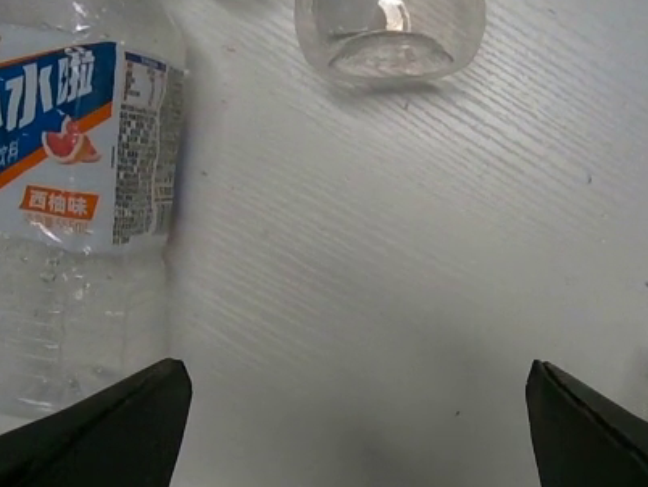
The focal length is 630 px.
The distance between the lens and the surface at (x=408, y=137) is 26.6 centimeters.
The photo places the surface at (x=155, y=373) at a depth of 13.6 centimeters.
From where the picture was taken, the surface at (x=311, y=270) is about 27.7 centimeters away.
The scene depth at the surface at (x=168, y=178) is 25.8 centimeters.
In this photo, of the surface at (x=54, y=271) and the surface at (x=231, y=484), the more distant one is the surface at (x=231, y=484).
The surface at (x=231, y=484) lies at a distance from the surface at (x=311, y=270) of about 10.9 centimeters.
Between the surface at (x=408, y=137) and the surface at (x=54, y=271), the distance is 14.5 centimeters.
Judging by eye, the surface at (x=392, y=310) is 27.2 centimeters from the camera.
